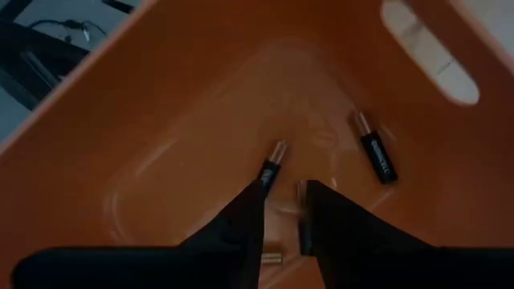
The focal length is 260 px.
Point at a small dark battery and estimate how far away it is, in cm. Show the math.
Position in the image: (377, 155)
Edges: (357, 111), (389, 182)
Apparent span = √((389 − 357)² + (182 − 111)²) = 78 px
Actual span ≈ 4.4 cm
Depth = focal length × actual span ÷ apparent span = 260 × 4.4 ÷ 78 = 14.7 cm
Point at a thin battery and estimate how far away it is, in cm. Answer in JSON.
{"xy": [270, 168], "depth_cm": 15.3}
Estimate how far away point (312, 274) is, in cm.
15.9
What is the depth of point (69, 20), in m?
0.17
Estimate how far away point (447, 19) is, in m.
0.08
